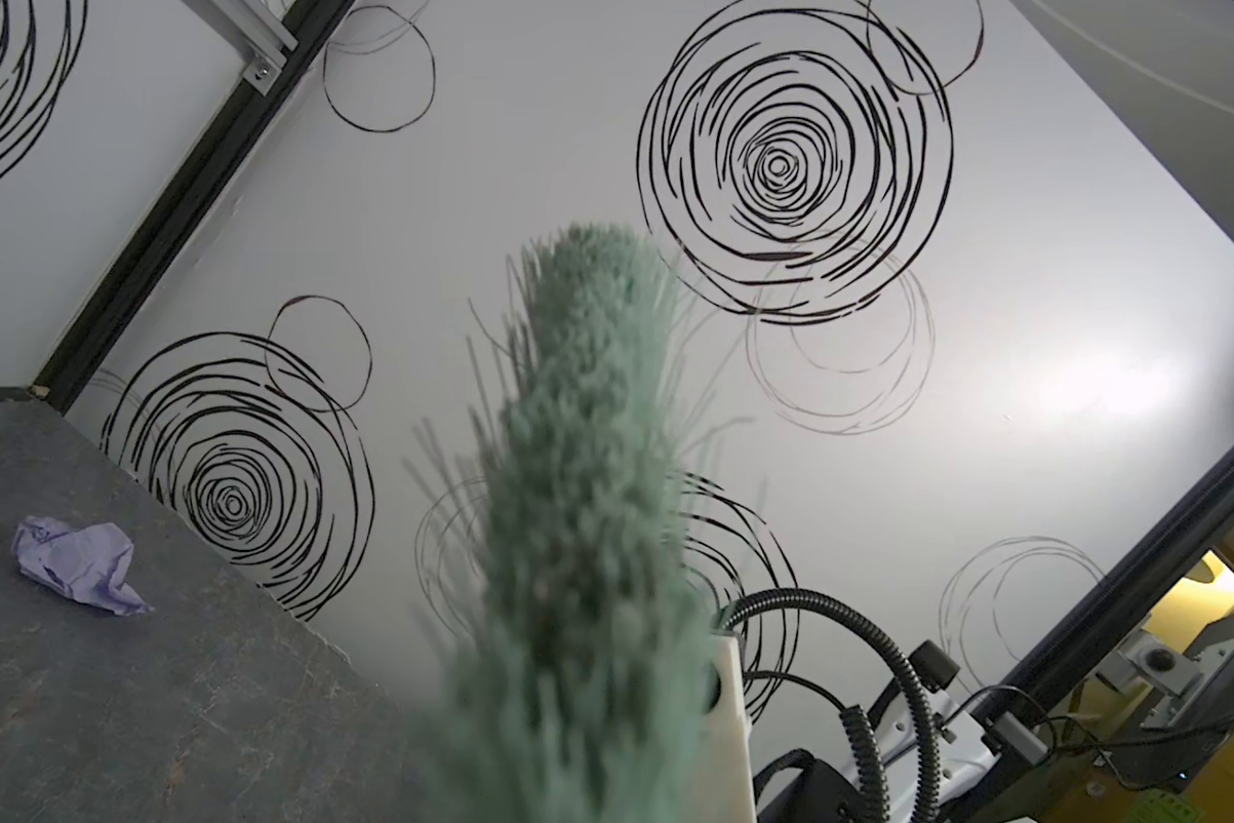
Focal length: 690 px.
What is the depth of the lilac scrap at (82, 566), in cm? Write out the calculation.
True size ≈ 5.5 cm
Edges: (79, 602), (86, 527)
Size in the image = √((86 − 79)² + (602 − 527)²) = 75 px
Depth = focal length × true size ÷ size in the image = 690 × 5.5 ÷ 75 = 50.6 cm
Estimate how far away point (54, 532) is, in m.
0.532
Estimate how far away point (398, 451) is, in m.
0.769
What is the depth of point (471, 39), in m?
0.705
